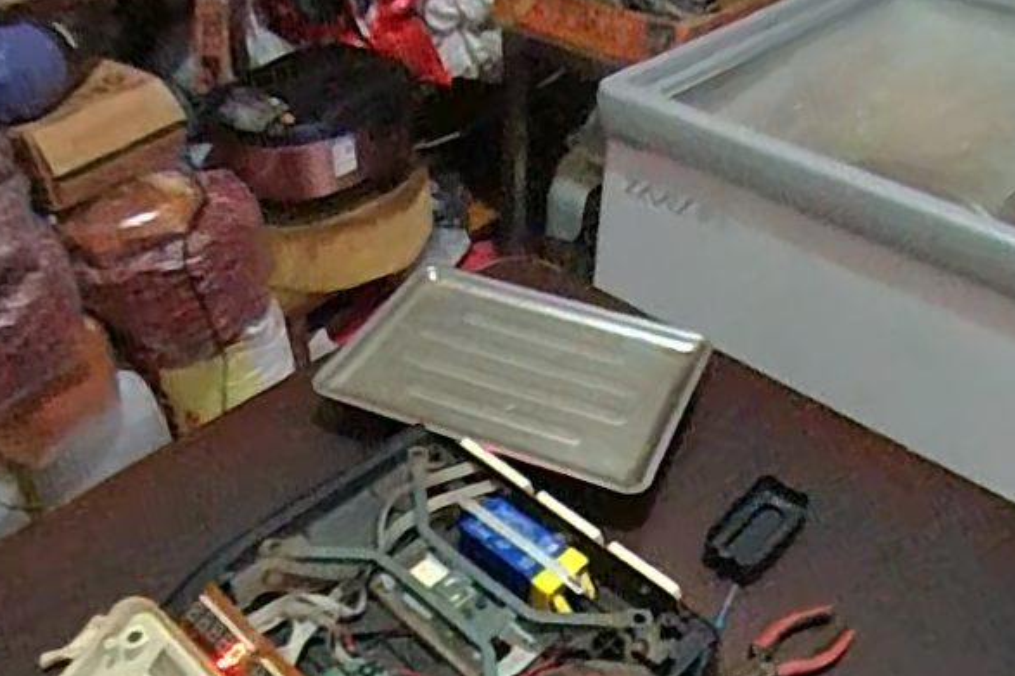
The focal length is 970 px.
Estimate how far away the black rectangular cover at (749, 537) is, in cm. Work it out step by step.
Edge pixels: (793, 487), (715, 574)
Real size ≈ 10.3 cm
Size in the image = √((793 - 715)² + (574 - 487)²) = 117 px
Depth = focal length · real size / size in the image = 970 · 10.3 / 117 = 85.4 cm
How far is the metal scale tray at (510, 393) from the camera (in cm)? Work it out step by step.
Edge pixels: (367, 318), (683, 418)
Real size ≈ 32.9 cm
Size in the image = √((683 - 367)² + (418 - 318)²) = 331 px
Depth = focal length · real size / size in the image = 970 · 32.9 / 331 = 96.4 cm
